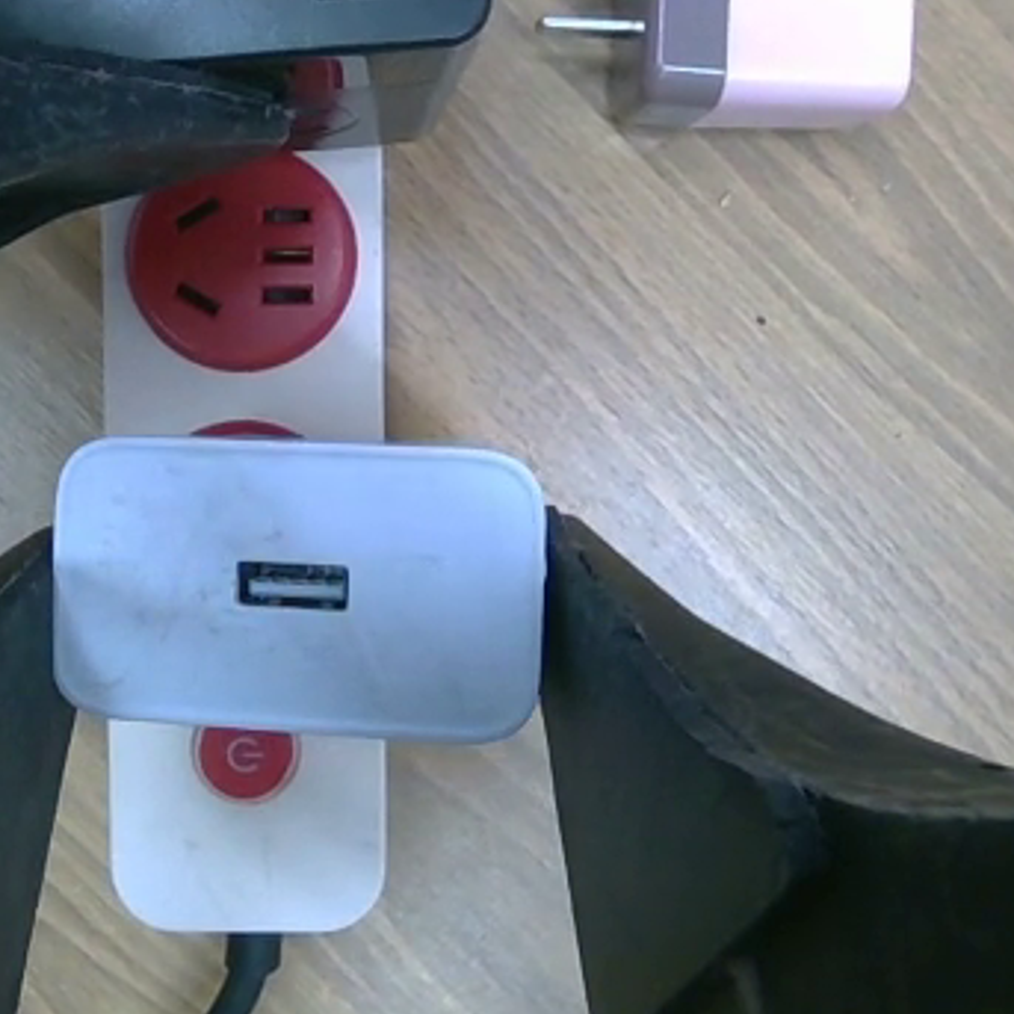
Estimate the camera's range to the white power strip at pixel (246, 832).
Somewhere near 19.3 cm.

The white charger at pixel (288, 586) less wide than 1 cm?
no

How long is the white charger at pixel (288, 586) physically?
It comes to about 5.4 cm.

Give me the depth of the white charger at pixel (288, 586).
It's 12.8 cm away.

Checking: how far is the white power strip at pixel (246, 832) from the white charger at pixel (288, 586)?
Approximately 8.3 cm.

